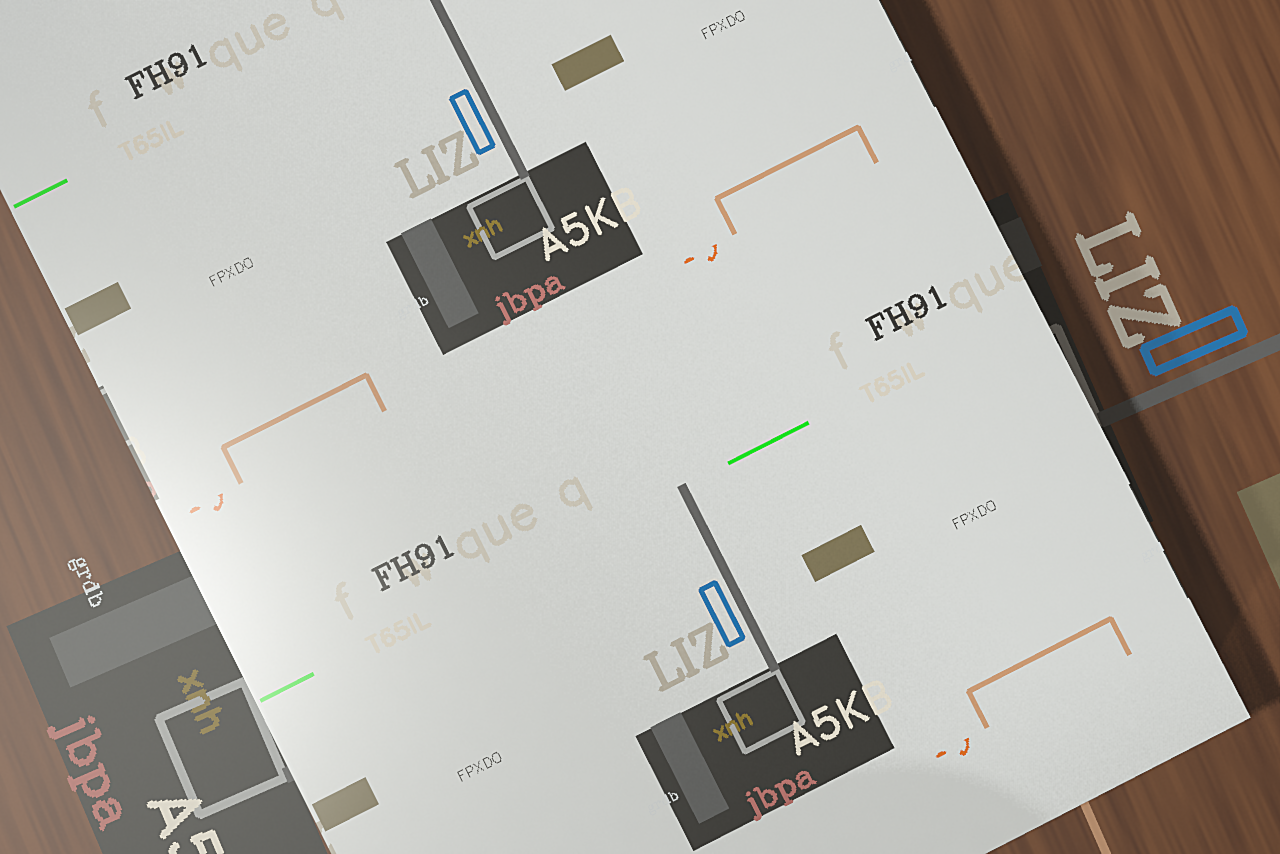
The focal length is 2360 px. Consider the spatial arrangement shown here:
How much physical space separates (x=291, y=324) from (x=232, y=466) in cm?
2.8

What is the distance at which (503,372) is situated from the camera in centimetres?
43.3

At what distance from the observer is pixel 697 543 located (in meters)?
0.432

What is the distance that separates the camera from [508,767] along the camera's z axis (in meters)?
0.430

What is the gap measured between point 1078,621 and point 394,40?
16.5 cm

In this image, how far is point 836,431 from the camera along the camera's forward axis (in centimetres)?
43.3

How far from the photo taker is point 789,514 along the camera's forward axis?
43.2 cm

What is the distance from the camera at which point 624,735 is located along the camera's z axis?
0.430 metres

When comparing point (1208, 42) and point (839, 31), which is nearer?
point (839, 31)

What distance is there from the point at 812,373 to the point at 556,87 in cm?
7.1

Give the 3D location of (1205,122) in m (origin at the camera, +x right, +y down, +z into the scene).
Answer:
(0.113, -0.061, 0.469)

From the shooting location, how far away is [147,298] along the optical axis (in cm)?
43.3

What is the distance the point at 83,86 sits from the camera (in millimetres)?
435

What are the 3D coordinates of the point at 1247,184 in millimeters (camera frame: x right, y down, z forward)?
(121, -48, 469)

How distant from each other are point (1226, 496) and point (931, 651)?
77 millimetres

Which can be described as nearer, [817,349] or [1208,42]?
[817,349]

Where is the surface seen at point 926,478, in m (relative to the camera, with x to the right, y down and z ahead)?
(0.053, 0.009, 0.433)

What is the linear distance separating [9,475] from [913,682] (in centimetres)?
18.1

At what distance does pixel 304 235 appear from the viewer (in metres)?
0.434

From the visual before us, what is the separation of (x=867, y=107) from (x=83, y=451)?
16.7 centimetres
